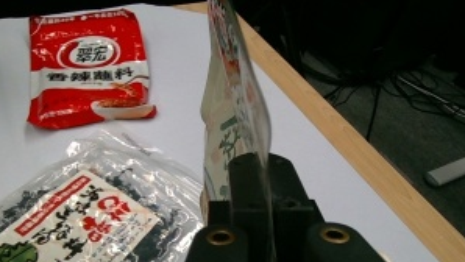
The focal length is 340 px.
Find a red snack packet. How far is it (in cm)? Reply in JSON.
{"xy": [88, 56], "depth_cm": 48.9}
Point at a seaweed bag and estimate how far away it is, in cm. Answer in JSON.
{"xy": [97, 225], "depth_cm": 30.7}
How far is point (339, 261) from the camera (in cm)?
6.3
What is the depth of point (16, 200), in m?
0.316
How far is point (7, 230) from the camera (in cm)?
29.3
